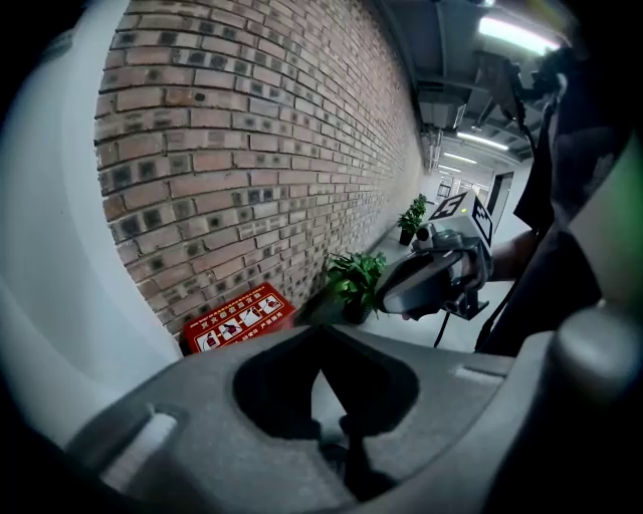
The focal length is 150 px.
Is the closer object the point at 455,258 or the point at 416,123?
the point at 455,258

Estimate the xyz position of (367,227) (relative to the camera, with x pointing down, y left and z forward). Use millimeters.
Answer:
(-289, -525, 1675)

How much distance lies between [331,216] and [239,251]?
2.019 feet

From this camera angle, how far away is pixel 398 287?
133 millimetres

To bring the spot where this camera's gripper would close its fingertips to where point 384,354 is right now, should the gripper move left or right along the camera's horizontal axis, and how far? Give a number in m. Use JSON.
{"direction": "right", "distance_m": 0.017}

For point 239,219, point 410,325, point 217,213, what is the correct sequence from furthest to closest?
point 410,325
point 239,219
point 217,213

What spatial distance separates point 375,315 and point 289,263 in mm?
954

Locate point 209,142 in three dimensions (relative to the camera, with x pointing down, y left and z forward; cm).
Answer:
(-30.5, 30.7, 30.4)

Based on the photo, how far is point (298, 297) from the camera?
0.998 meters

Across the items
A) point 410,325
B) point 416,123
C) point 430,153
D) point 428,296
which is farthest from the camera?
point 430,153

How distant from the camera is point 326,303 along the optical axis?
130.5cm

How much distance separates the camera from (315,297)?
121.9 cm

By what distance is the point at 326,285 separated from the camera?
1.294 m

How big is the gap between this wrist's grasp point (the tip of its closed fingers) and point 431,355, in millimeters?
76

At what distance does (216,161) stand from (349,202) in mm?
913

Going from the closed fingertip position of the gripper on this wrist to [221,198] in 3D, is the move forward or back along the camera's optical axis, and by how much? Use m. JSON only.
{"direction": "forward", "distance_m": 0.292}

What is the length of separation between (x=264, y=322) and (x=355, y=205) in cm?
107.7

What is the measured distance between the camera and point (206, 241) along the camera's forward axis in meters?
0.408

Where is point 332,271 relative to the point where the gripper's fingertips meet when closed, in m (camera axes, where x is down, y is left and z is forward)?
(0.073, -0.064, 0.883)

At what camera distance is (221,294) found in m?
0.511

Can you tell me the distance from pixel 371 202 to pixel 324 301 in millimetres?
1107

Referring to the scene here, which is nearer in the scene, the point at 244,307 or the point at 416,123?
the point at 244,307

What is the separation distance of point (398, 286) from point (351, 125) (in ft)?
3.423

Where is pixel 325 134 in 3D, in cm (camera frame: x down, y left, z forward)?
(-58.8, -1.9, 63.7)

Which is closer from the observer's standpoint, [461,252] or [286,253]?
[461,252]

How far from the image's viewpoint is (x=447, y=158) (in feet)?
12.124

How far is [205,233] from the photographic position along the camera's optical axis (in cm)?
40.0
